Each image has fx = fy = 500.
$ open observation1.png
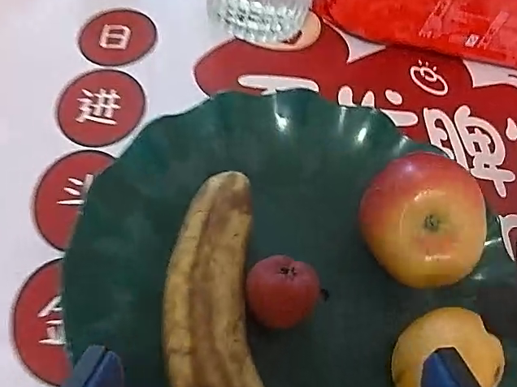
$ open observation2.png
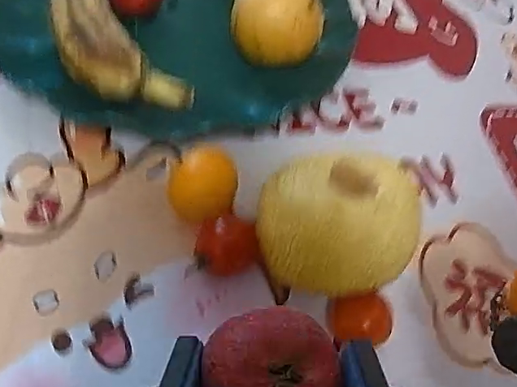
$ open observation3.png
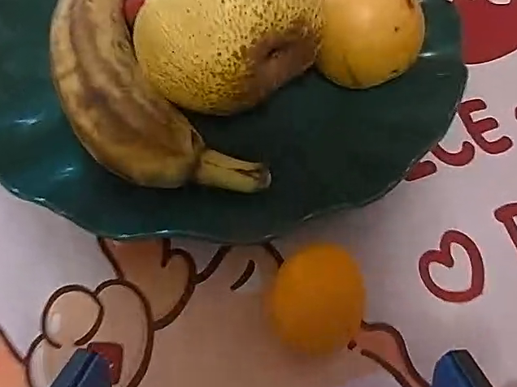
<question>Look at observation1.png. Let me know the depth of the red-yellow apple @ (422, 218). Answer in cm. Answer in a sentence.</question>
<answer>The red-yellow apple @ (422, 218) sits about 23.2 centimeters away.</answer>
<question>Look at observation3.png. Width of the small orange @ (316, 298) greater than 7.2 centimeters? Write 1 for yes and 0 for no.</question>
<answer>0</answer>
